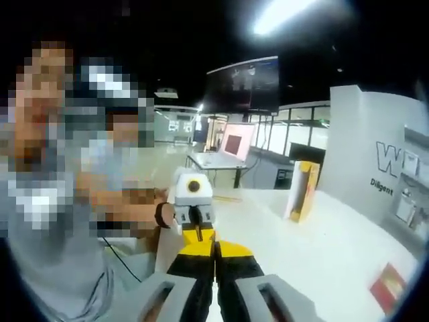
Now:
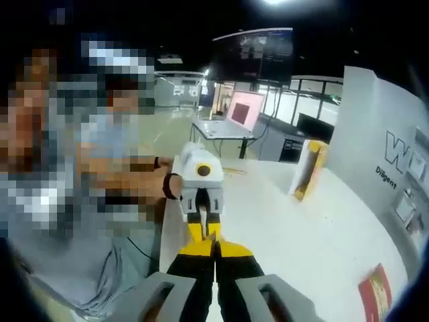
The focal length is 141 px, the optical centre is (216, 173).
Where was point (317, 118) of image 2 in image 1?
[308, 145]
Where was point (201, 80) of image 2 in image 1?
[195, 115]
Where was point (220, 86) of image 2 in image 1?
[214, 122]
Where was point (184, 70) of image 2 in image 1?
[179, 105]
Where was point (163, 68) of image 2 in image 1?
[159, 102]
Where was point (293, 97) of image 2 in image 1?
[284, 128]
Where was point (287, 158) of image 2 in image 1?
[282, 187]
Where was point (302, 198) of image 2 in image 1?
[298, 219]
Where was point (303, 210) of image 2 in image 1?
[301, 230]
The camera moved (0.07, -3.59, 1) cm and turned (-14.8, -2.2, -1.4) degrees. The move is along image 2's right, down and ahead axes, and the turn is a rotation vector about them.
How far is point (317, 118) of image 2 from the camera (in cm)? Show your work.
In image 1: (308, 145)
Lens distortion: too large to triangulate
Depth by eye ≈ 268.2 cm
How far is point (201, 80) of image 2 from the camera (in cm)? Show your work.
In image 1: (195, 115)
Lens distortion: too large to triangulate
Depth by eye ≈ 391.5 cm
